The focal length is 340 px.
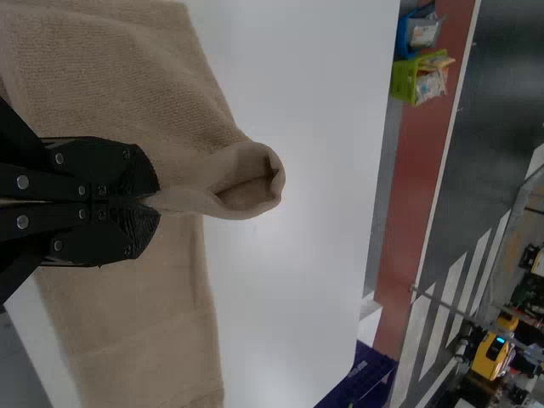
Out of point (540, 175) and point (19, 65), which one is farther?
point (540, 175)

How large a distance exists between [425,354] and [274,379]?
5.26 meters

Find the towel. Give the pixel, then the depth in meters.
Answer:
(127, 323), 0.375 meters

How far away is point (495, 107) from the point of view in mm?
3488

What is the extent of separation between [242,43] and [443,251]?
4.11m

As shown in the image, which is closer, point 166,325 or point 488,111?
point 166,325

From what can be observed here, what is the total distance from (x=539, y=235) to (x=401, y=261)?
7.47 metres

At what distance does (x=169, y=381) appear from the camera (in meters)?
0.44

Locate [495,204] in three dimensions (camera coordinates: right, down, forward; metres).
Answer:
(3.277, 0.054, 4.827)

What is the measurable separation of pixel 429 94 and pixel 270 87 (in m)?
1.77

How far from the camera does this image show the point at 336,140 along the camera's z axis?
54.0 centimetres

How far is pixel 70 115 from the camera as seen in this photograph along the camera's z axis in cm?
28.7

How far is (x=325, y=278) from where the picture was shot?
0.66 meters

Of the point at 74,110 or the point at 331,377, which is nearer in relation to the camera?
the point at 74,110

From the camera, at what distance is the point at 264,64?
40.4 centimetres

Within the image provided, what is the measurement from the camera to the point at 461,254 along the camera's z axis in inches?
174.45

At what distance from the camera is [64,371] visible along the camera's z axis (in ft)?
1.16

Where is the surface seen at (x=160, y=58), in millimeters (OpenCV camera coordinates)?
(-104, -134, 312)
